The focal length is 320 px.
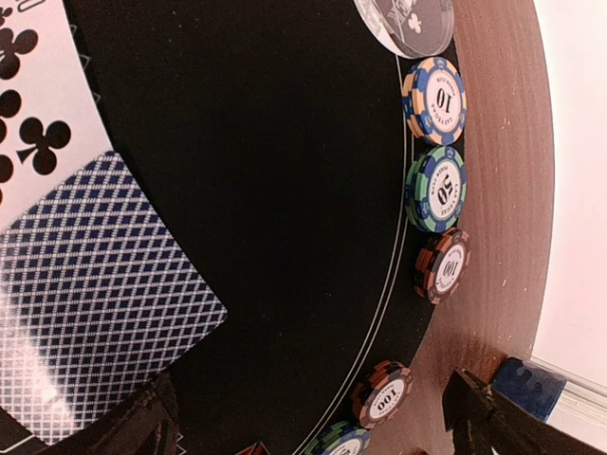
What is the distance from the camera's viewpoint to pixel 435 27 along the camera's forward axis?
0.381ft

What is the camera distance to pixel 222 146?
8.8 cm

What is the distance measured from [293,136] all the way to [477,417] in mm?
102

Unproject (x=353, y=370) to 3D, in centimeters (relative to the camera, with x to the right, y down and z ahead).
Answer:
(2.1, 6.9, 14.3)

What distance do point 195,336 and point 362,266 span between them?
0.231 ft

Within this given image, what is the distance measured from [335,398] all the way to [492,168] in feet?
0.560

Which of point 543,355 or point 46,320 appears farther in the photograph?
point 543,355

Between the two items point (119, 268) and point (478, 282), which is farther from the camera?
point (478, 282)

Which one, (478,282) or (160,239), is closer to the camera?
(160,239)

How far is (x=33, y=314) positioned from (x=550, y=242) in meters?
0.467

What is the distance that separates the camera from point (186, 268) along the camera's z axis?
88 millimetres

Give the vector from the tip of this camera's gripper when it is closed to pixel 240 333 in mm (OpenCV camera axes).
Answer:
(-25, -18, 11)

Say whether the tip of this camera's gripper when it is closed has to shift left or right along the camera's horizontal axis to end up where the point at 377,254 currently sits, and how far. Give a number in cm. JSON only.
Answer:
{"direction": "right", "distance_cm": 2.7}

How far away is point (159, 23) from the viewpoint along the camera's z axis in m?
0.069

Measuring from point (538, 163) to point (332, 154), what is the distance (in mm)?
255

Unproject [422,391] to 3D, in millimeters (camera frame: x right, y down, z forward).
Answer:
(81, 118, 198)

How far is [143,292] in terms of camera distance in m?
0.081

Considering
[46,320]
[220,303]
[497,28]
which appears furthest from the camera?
[497,28]

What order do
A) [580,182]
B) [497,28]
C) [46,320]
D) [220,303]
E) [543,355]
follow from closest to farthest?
[46,320] < [220,303] < [497,28] < [580,182] < [543,355]

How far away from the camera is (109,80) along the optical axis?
66 millimetres

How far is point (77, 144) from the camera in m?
0.064

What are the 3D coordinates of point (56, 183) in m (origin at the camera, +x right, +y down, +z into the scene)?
(-0.063, -0.010, 0.063)

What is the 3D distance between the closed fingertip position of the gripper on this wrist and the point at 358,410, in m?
0.065

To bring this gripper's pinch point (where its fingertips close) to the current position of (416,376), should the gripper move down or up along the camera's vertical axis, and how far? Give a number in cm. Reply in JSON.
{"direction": "down", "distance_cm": 4.5}

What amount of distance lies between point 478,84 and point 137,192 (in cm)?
18.7

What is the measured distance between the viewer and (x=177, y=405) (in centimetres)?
9.5

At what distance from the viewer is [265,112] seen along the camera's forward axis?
0.304 feet
